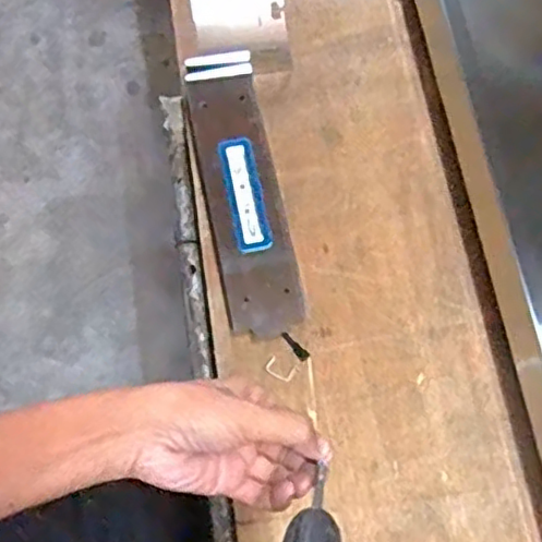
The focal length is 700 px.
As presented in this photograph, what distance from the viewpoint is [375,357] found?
662mm

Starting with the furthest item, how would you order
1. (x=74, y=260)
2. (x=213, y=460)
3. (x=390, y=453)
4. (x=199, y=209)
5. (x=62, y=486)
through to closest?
1. (x=74, y=260)
2. (x=199, y=209)
3. (x=390, y=453)
4. (x=213, y=460)
5. (x=62, y=486)

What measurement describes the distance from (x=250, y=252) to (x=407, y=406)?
0.666 ft

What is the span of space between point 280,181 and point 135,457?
0.352 m

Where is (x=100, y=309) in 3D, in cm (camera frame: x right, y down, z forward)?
(-35.5, 7.9, 145.3)

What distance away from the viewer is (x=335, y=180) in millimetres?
712

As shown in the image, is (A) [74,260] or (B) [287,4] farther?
(A) [74,260]

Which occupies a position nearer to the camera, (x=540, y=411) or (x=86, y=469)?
(x=86, y=469)

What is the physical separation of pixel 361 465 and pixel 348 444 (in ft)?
0.069

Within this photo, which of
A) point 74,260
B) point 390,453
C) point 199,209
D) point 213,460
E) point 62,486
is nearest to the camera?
point 62,486

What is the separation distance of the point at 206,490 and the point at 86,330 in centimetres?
103.1

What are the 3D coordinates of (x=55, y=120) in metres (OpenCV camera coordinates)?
(-0.497, -0.347, 1.580)

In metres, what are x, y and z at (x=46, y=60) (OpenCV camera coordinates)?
(-0.534, -0.500, 1.621)

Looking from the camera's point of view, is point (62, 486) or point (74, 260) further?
point (74, 260)

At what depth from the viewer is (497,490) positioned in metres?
0.625

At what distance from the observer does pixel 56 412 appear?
426 mm

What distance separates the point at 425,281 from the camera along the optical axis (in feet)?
2.233

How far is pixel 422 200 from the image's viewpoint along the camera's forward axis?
0.702 m

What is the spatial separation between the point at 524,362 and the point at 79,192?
110.6 centimetres

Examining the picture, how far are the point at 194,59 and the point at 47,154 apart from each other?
91.5 cm

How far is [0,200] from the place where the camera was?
1.509 meters

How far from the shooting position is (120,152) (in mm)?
1525

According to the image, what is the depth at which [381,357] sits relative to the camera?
0.662m
